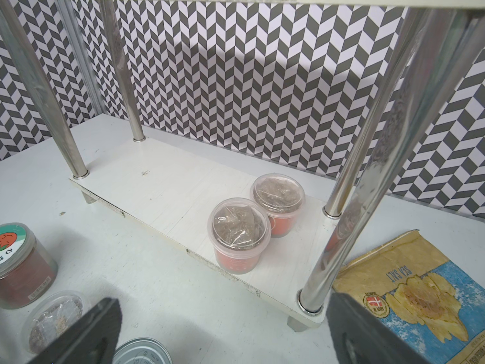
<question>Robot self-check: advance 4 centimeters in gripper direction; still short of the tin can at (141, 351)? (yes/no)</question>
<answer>Yes</answer>
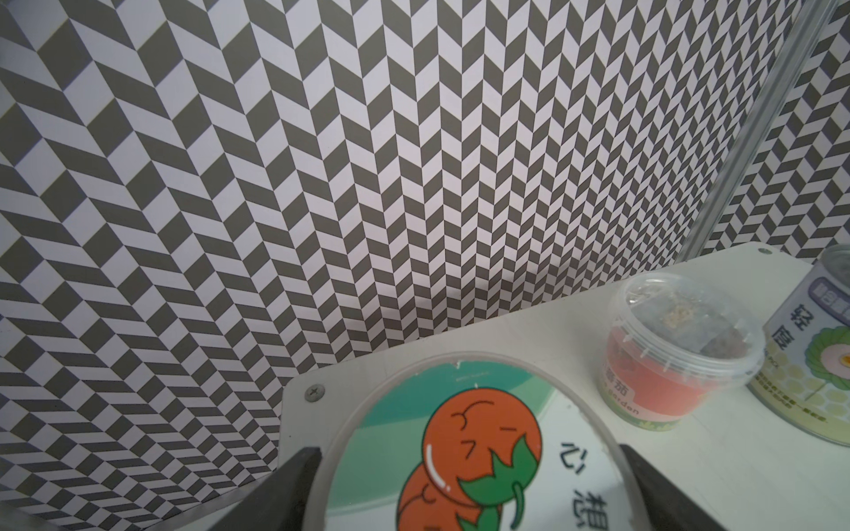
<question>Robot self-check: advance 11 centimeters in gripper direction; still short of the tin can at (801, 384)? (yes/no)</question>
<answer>No</answer>
